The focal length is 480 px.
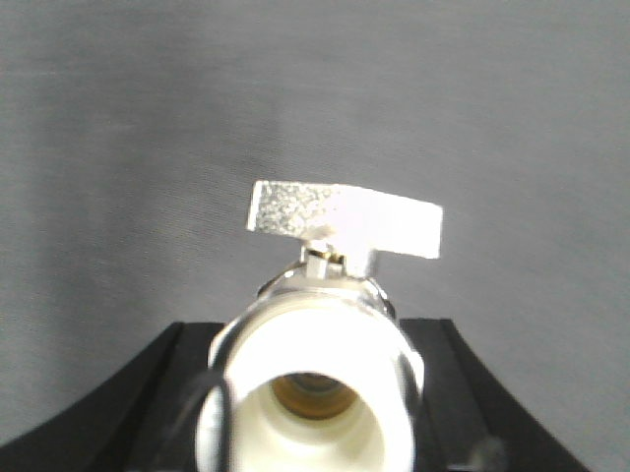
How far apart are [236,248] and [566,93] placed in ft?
0.75

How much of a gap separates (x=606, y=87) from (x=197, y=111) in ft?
0.85

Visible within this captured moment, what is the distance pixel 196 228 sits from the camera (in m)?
0.30

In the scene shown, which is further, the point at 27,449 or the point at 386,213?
the point at 386,213

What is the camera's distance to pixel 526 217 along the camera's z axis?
0.30 m

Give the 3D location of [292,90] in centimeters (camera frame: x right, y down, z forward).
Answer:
(-0.7, -7.8, 30.6)

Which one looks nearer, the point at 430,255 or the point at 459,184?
the point at 430,255

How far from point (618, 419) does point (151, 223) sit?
1.021 feet

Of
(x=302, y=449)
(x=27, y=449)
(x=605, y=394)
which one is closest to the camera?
(x=27, y=449)

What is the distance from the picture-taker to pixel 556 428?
0.978 feet

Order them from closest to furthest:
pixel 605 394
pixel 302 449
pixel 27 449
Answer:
pixel 27 449 < pixel 302 449 < pixel 605 394

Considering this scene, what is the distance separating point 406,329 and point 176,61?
0.25m

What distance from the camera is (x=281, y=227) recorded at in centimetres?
11.9

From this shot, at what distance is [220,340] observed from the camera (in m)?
0.10

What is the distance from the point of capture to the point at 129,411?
85mm

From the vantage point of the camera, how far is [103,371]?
0.30 m

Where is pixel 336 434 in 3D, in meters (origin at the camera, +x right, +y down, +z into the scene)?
(0.007, 0.048, 0.107)

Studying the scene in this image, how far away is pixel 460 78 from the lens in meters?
0.31

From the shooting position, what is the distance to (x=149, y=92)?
30.5 cm

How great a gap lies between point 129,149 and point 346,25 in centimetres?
15.7

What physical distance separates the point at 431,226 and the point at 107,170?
241 mm

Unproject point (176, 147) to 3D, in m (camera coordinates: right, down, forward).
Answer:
(-0.079, -0.042, 0.304)
